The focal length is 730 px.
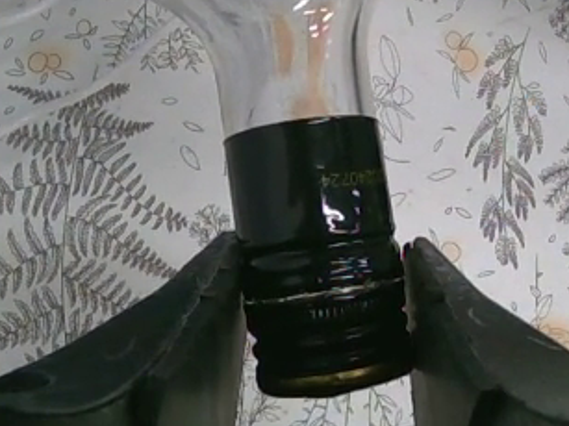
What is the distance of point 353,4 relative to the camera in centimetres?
12.7

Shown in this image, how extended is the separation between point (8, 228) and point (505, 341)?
256mm

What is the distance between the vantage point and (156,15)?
31.7 centimetres

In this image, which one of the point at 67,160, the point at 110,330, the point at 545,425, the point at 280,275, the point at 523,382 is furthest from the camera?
the point at 67,160

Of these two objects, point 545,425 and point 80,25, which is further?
point 80,25

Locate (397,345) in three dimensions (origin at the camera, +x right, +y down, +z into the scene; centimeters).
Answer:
(2.0, 2.3, 12.6)

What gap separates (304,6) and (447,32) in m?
0.221

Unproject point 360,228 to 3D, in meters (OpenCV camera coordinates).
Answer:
(0.013, 0.003, 0.124)

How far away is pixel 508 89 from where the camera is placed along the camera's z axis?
1.077 feet

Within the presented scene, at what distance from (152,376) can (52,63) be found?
0.853ft

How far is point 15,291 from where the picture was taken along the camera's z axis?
11.89 inches

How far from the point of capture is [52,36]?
312 millimetres

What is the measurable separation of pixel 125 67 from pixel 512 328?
9.97 inches

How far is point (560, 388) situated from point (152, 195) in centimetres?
25.3

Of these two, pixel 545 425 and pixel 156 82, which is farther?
pixel 156 82

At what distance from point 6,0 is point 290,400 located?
209 mm

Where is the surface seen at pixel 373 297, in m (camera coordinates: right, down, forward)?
(0.015, 0.014, 0.123)

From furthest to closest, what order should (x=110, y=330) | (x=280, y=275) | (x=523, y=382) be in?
(x=280, y=275) → (x=110, y=330) → (x=523, y=382)

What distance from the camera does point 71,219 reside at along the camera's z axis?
0.306 metres

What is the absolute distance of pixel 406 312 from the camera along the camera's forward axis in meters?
0.132

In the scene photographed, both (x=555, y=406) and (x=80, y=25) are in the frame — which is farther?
(x=80, y=25)

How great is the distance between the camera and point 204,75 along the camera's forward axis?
0.317 meters

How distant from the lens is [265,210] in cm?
12.4
